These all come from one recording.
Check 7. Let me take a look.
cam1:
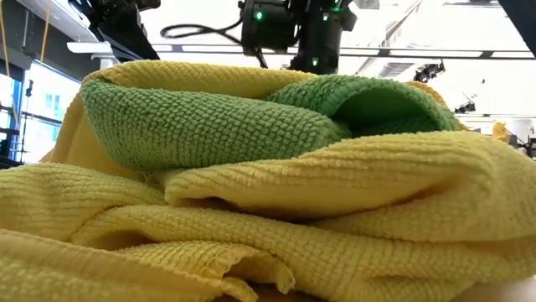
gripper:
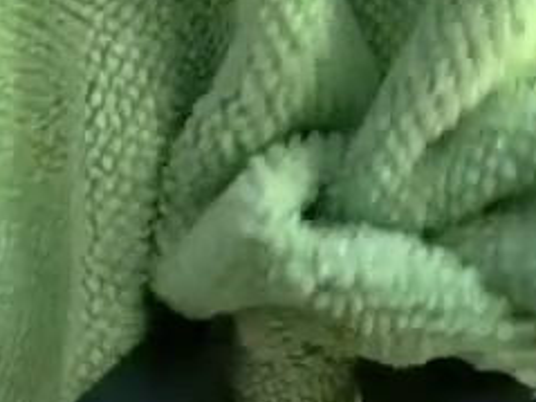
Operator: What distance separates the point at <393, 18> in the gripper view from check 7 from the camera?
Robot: 7.7 centimetres
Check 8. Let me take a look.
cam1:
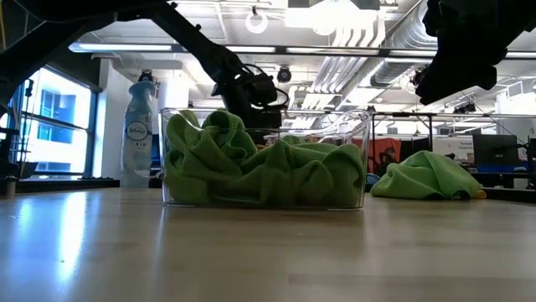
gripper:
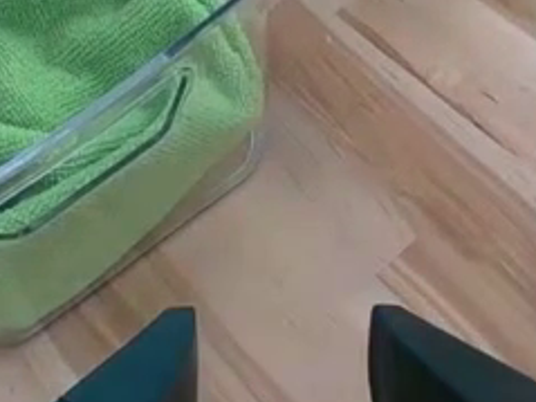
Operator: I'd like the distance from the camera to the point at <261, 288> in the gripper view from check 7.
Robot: 7.0 centimetres
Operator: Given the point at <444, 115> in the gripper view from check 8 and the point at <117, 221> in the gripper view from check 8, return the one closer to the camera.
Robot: the point at <117, 221> in the gripper view from check 8
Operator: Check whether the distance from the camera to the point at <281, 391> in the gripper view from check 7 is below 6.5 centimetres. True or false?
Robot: false
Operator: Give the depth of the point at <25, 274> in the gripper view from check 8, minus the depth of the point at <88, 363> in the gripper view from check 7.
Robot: 14.7 centimetres
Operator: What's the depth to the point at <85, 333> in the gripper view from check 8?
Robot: 26.8 centimetres
